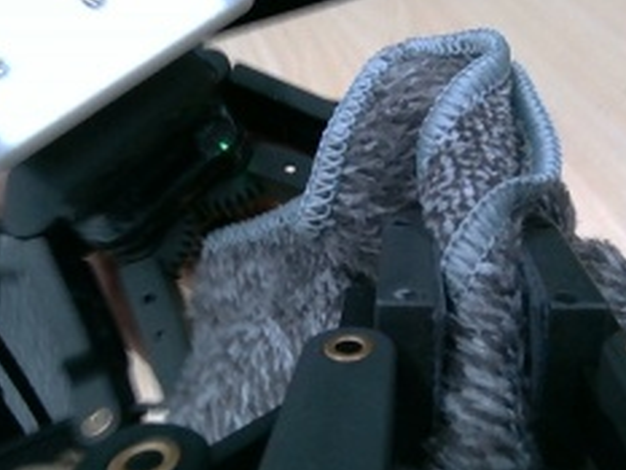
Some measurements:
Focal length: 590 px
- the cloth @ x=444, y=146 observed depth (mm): 94
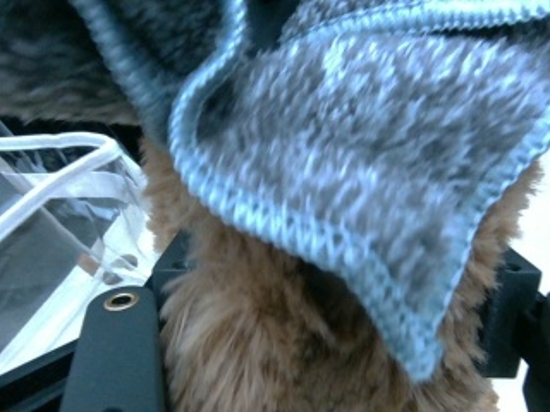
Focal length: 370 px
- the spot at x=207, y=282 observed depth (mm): 71
